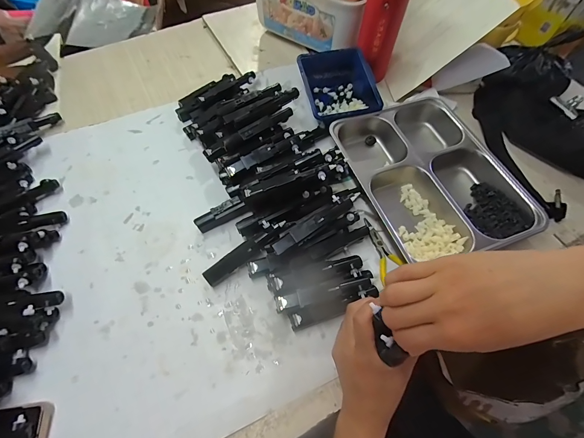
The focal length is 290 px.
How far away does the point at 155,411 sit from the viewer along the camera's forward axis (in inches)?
12.93

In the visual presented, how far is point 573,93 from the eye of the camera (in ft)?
1.859

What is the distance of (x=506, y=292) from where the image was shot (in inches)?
7.53

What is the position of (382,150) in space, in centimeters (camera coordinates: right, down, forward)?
(15.3, -11.7, 49.7)

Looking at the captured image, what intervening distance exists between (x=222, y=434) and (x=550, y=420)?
3.682 ft

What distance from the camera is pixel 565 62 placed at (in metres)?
0.509

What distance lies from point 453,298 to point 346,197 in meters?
0.208

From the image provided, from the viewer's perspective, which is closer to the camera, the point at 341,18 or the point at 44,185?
the point at 44,185

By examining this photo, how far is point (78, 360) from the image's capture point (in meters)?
0.355

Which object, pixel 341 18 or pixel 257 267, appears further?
pixel 341 18

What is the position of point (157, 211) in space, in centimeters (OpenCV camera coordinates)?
(-20.7, -1.1, 45.4)

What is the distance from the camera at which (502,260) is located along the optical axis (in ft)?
0.659

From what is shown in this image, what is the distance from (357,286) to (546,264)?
0.657 feet

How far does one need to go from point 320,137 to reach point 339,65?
15.6 centimetres

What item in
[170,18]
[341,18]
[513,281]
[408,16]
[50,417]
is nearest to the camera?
[513,281]

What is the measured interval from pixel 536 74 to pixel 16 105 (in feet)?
2.948

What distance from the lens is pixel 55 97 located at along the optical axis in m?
0.555

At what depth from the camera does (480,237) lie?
0.379 metres

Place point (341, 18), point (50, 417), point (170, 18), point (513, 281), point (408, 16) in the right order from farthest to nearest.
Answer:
point (170, 18) → point (408, 16) → point (341, 18) → point (50, 417) → point (513, 281)

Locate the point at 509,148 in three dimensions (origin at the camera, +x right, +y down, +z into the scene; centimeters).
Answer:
(37.4, -12.0, 50.4)

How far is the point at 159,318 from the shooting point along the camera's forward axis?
380 mm

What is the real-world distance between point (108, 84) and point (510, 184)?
73.0 cm

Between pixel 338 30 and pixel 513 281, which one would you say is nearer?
pixel 513 281
